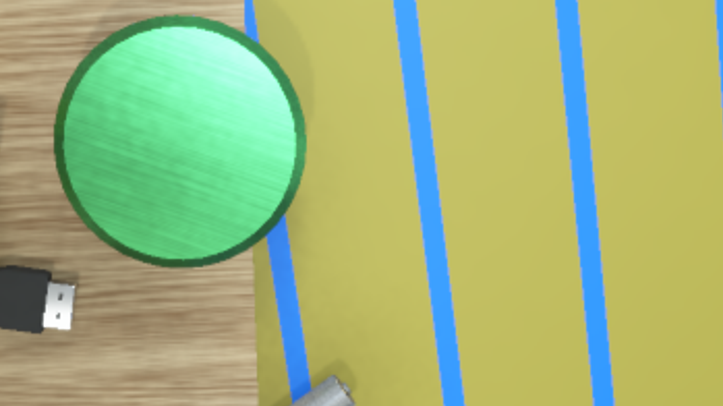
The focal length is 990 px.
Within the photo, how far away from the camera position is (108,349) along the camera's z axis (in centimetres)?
36.8

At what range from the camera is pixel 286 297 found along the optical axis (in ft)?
1.231

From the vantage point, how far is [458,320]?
385mm

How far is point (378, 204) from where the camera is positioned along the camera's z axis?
37.5 cm

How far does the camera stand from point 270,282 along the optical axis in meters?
0.374

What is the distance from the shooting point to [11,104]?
1.153 feet

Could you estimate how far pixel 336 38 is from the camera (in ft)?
1.196

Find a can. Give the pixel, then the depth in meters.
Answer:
(179, 141), 0.327 meters

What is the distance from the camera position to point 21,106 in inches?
13.86

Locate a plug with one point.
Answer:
[30, 299]
